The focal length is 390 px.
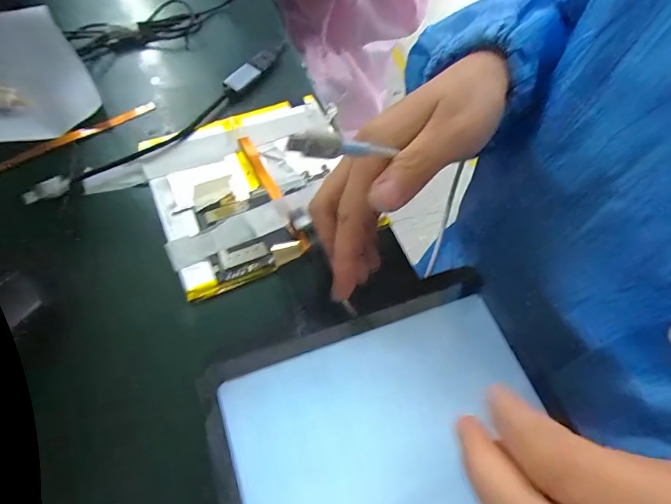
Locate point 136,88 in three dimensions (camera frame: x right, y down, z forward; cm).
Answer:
(-15.5, -12.7, 30.5)

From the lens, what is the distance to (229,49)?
1.113 feet

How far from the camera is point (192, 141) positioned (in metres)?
0.268

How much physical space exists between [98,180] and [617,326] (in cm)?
30.4

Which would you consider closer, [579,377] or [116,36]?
[579,377]

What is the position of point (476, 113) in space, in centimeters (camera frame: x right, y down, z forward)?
(6.4, -6.3, 17.8)

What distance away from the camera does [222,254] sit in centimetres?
22.8

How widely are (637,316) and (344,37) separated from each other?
50.3 centimetres

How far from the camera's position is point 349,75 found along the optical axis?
671 millimetres

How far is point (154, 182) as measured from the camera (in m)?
0.251

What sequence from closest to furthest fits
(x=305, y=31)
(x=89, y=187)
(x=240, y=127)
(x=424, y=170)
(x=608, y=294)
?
(x=424, y=170), (x=608, y=294), (x=89, y=187), (x=240, y=127), (x=305, y=31)

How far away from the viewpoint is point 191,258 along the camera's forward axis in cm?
22.8

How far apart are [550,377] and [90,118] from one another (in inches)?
13.26

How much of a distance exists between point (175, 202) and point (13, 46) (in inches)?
6.51

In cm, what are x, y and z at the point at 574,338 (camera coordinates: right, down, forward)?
(12.6, 4.5, 20.6)

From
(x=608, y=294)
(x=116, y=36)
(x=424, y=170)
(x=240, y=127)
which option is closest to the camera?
(x=424, y=170)

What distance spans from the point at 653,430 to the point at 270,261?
0.198 m

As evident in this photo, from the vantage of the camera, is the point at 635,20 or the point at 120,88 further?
the point at 120,88

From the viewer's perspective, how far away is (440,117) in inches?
6.88

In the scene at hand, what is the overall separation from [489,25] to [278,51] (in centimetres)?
17.1

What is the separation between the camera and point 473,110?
177 mm

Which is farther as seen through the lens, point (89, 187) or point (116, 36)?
point (116, 36)

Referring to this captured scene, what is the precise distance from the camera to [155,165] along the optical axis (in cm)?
25.7
